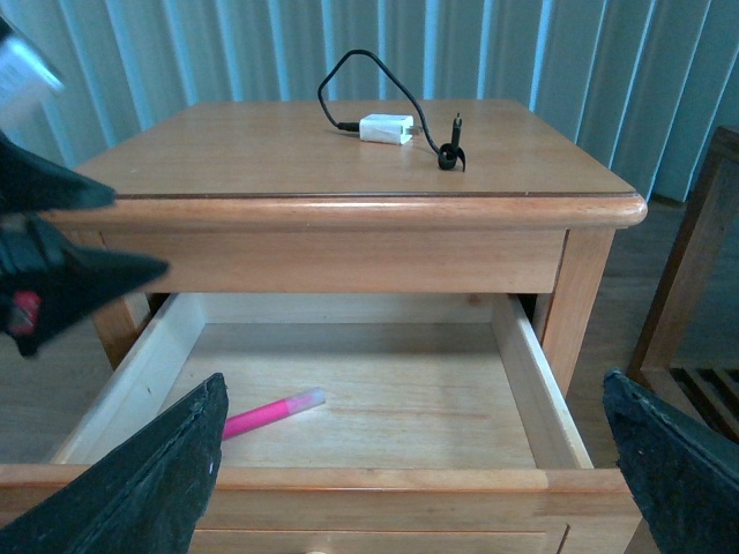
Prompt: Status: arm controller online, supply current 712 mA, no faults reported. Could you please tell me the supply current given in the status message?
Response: The reported supply current is 712 mA.

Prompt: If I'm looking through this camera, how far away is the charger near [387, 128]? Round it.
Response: 18 in

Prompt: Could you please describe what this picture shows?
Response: A wooden table with a white plug-like block and a black cable on top has its drawer pulled open to show a pink stick inside, with dark gripper parts at the edges of the view and pale blue-grey vertical folds behind.

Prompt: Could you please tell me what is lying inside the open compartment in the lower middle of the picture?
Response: It is a pink pen-like stick with a paler end, which looks like a marker.

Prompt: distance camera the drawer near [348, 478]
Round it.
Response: 10 in

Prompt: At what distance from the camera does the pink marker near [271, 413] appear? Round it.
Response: 16 in

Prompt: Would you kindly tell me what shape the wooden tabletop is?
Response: The tabletop is rectangular, with a rounded front edge.

